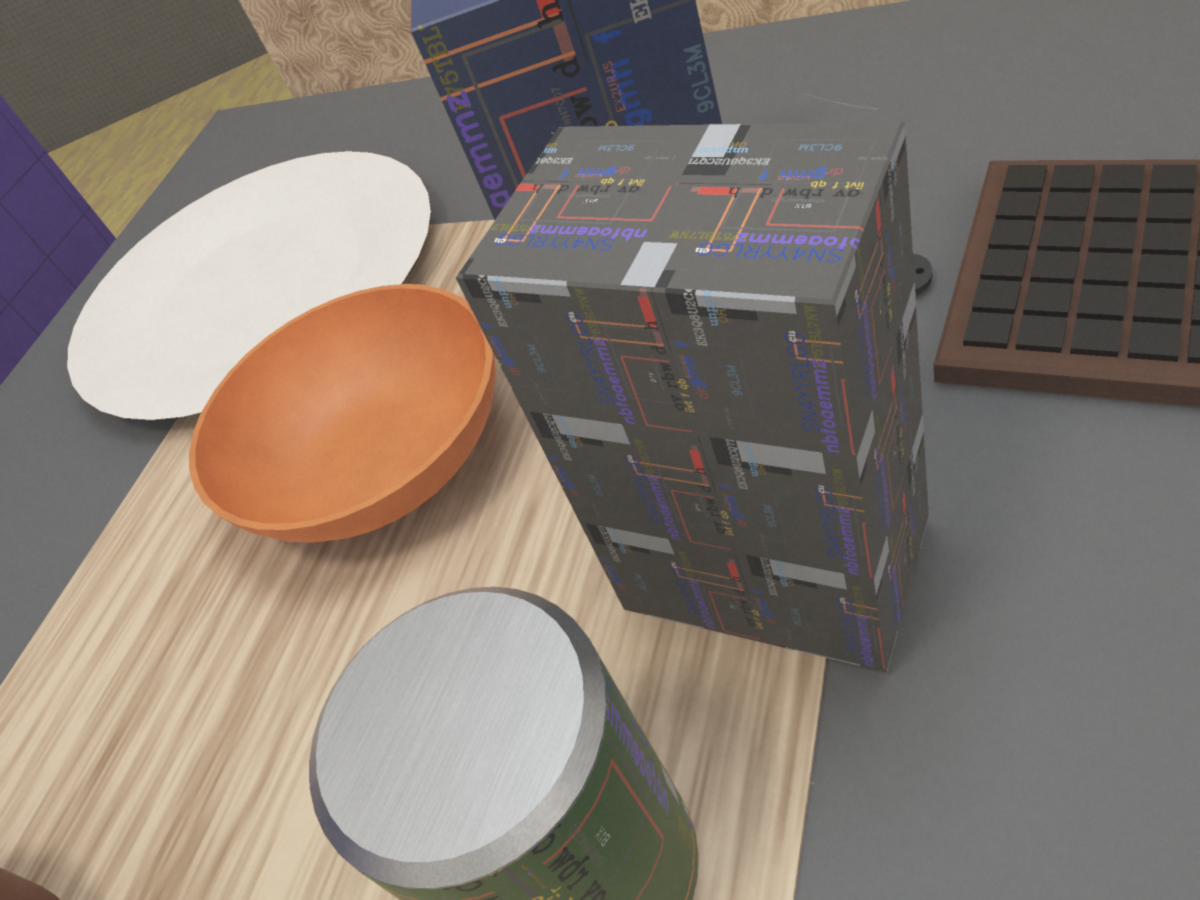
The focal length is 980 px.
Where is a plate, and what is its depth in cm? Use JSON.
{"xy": [241, 277], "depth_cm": 58.4}
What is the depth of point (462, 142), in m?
0.380
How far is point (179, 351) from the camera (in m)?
0.552
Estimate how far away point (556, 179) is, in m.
0.260
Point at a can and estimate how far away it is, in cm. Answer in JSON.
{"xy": [495, 762], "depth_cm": 21.6}
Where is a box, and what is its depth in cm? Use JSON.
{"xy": [724, 369], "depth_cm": 23.2}
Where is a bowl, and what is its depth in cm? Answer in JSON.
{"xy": [346, 415], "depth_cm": 47.4}
